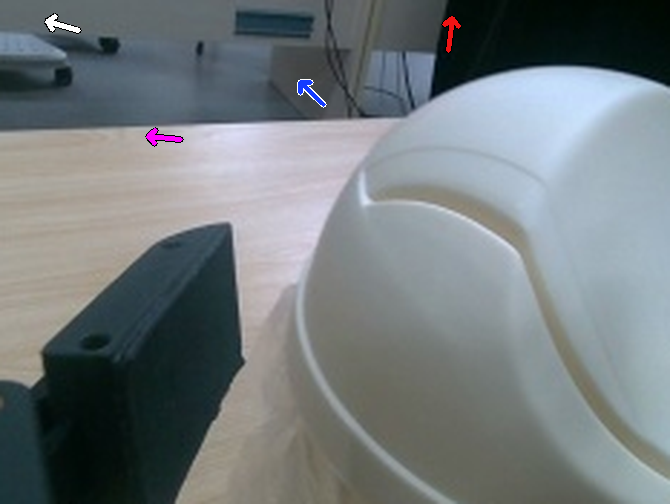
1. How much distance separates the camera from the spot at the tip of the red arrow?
Around 60.2 inches
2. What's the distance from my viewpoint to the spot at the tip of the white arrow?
Around 52.1 inches
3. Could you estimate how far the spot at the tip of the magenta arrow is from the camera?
Around 19.3 inches
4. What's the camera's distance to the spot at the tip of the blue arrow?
Around 75.6 inches
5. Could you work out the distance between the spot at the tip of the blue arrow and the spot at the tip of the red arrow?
Around 22.2 inches
